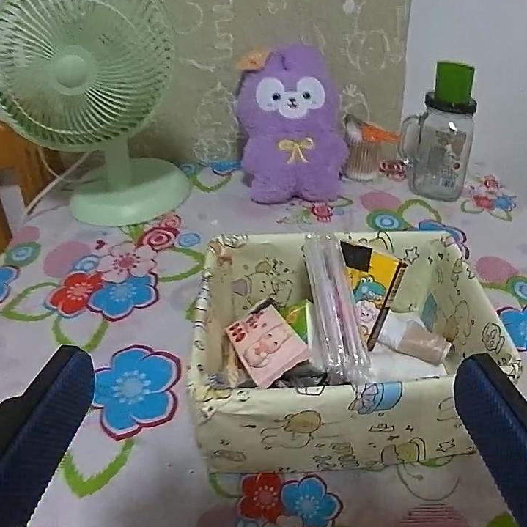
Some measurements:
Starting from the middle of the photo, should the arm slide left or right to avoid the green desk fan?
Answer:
right
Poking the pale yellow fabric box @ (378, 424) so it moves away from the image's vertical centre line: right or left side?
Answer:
left
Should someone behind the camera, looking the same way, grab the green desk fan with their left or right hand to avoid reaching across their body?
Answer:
left
